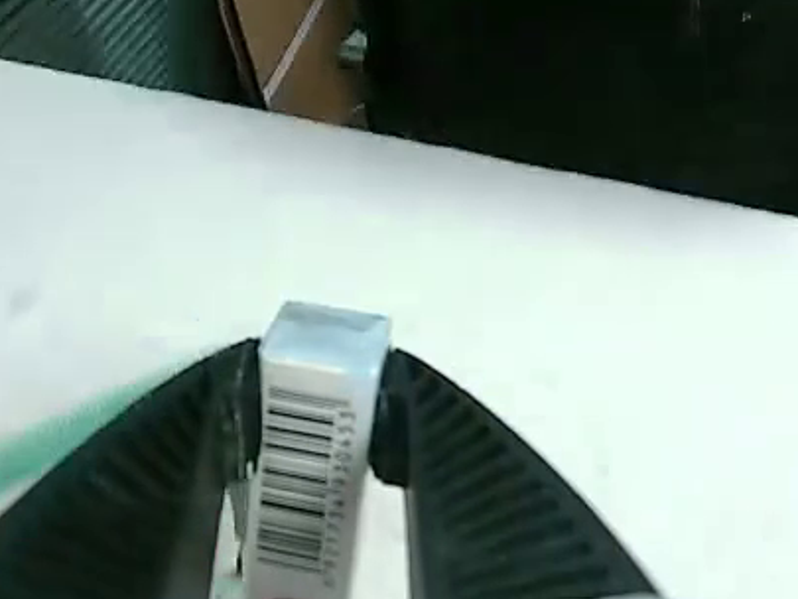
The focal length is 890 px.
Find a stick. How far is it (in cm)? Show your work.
Position in the image: (302, 505)
Opposite edges: (249, 497), (360, 514)
Apparent size = √((360 - 249)² + (514 - 497)²) = 112 px
Actual size ≈ 1.7 cm
Depth = focal length × actual size / apparent size = 890 × 1.7 / 112 = 13.5 cm
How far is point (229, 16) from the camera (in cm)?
131.5
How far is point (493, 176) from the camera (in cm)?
59.1
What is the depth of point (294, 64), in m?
1.492
